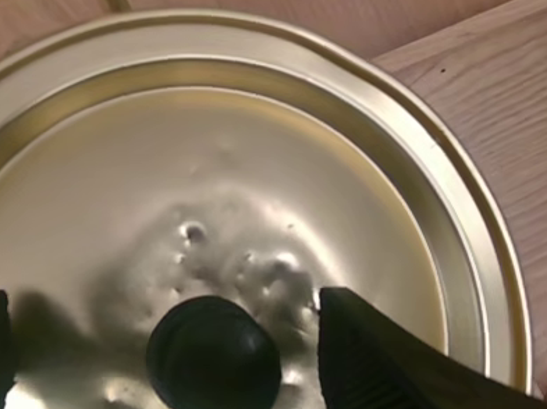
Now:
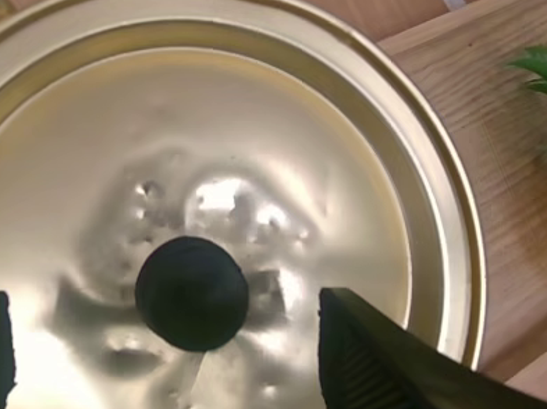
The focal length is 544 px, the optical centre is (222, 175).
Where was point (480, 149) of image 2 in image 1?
out of view
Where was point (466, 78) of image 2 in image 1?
out of view
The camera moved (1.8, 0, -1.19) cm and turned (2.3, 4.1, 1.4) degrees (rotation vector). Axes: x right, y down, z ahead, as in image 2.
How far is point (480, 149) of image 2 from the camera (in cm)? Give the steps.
Same point in image 1: out of view, so can't triangulate
Depth by eye ≈ 26.1 cm
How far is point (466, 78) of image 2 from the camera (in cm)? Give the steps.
Same point in image 1: out of view, so can't triangulate
Depth by eye ≈ 26.6 cm
